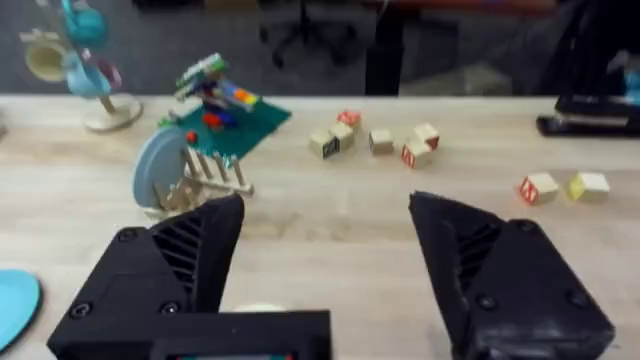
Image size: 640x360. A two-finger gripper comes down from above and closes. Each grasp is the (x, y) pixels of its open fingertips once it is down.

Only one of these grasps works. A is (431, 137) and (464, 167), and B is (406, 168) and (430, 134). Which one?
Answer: B

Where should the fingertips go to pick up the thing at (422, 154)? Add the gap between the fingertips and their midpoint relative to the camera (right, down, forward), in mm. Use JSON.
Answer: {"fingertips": [[401, 144], [435, 156]], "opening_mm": 56, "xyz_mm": [144, -37, 564]}

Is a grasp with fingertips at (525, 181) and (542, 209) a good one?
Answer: Yes

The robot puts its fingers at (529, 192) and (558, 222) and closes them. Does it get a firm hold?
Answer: No

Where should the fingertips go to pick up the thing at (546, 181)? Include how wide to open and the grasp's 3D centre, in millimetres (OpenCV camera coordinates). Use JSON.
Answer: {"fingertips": [[505, 194], [567, 194]], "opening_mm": 83, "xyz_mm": [289, 27, 498]}

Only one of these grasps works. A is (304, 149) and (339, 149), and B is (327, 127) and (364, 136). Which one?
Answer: B

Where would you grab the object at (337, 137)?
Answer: [[308, 143], [336, 156]]

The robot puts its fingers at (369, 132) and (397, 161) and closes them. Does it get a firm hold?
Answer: Yes

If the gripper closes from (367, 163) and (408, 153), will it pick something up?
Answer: No

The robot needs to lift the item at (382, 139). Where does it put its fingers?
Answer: [[363, 148], [396, 145]]

